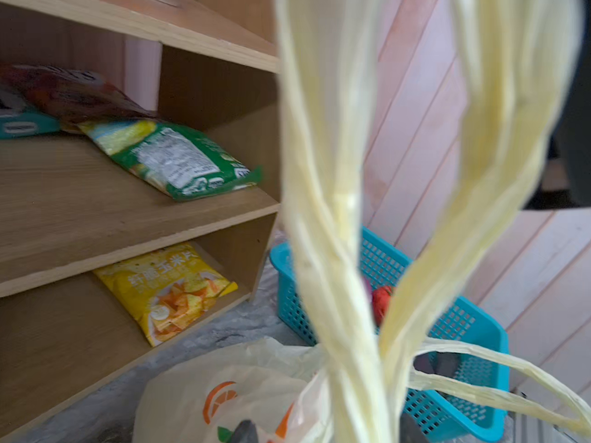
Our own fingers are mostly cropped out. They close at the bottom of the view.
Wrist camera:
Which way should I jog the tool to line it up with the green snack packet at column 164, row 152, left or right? left
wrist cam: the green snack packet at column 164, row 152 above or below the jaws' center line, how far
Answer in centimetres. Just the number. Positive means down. -3.7
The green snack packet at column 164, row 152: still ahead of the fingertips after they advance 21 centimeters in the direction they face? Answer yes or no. yes
